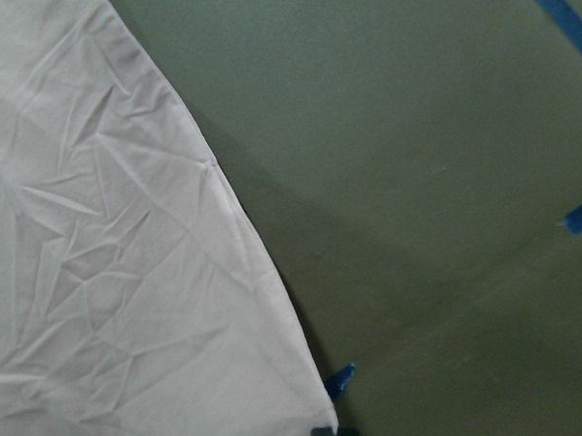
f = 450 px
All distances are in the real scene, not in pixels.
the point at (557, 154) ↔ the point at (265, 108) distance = 14.4cm
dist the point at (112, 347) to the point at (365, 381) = 13.6cm
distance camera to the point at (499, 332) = 20.7cm
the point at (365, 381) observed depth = 21.7cm
